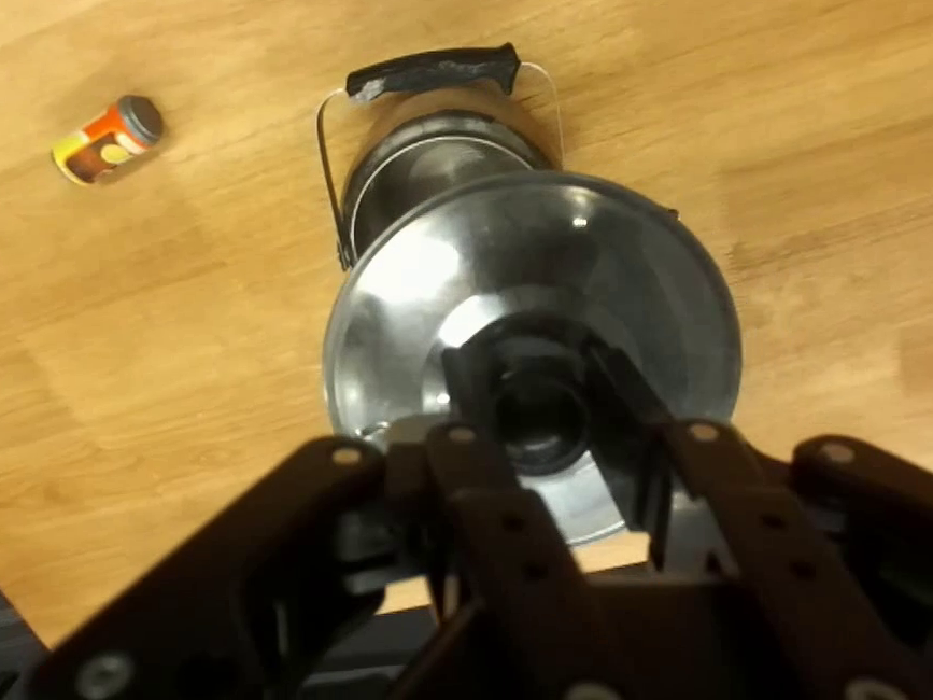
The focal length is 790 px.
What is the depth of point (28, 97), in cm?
42.7
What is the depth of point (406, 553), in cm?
12.0
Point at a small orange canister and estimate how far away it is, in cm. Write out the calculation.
Location: (109, 145)
Endpoints: (62, 172), (158, 109)
Size in pixels = √((158 - 62)² + (172 - 109)²) = 115 px
Real size ≈ 6.0 cm
Depth = focal length × real size / size in pixels = 790 × 6.0 / 115 = 41.2 cm
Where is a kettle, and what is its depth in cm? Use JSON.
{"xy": [403, 178], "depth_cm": 35.5}
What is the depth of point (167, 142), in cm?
43.3
